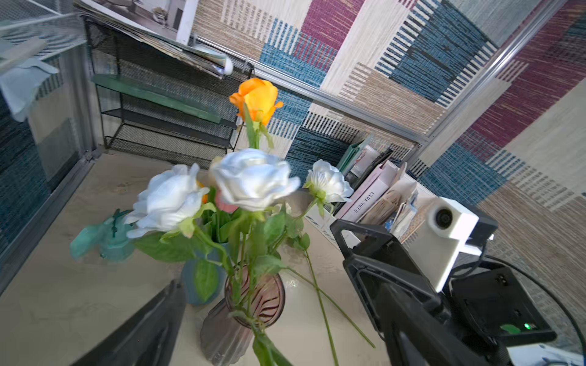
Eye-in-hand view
Input: Can you see whether the spot at pixel (103,59) or the spot at pixel (217,70) is farther from the camera?
Output: The spot at pixel (103,59).
Input: Determine the distance from the spot at pixel (217,70) to the spot at pixel (103,59). A rough figure will do.
Output: 350 mm.
Input: Find the distance between the spot at pixel (464,334) and the camera. A rough figure will do.
Output: 226 mm.
Input: If I drew a straight line from the spot at pixel (281,297) to the spot at pixel (89,334), how long would it be? A rough figure will do.
Output: 345 mm.
